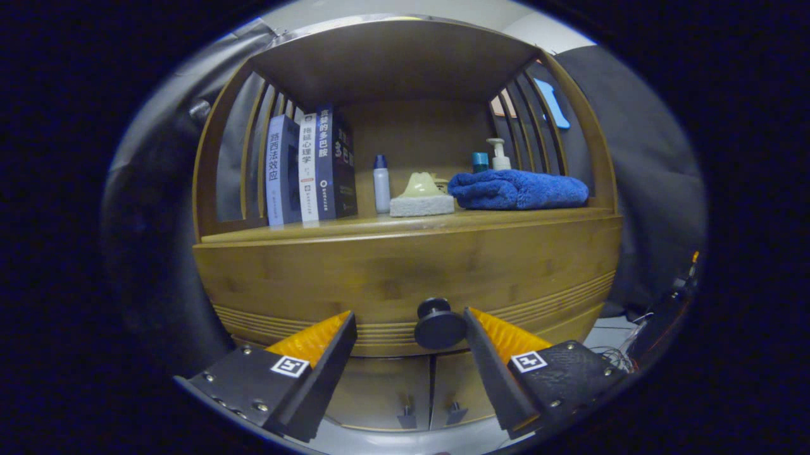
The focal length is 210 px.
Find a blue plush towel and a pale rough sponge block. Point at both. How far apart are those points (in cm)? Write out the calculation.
Blue plush towel: pixel (490, 190), depth ≈ 22.9 cm
Pale rough sponge block: pixel (420, 206), depth ≈ 21.3 cm
Offset in the image plane ≈ 9.0 cm
Depth offset = 22.9 - 21.3 = 1.6 cm
Distance = √(offset in the image plane² + depth offset²) = √(9.0² + 1.6²) = 9.1 cm
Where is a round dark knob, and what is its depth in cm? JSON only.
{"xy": [440, 330], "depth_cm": 12.6}
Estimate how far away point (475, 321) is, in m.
0.12
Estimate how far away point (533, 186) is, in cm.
19.4
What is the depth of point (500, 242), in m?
0.16
